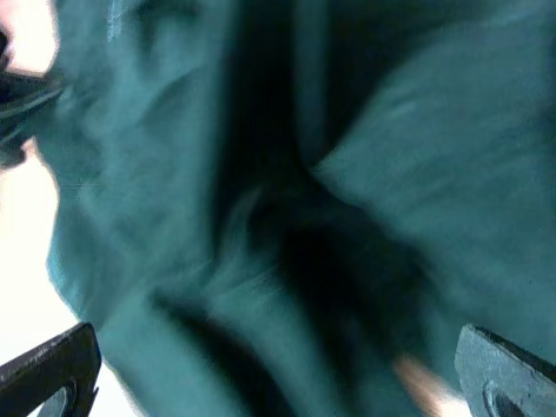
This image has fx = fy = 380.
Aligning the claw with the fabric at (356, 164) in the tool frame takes 3.2 centimetres right and 1.5 centimetres up.
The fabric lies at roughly 17.5 centimetres from the camera.
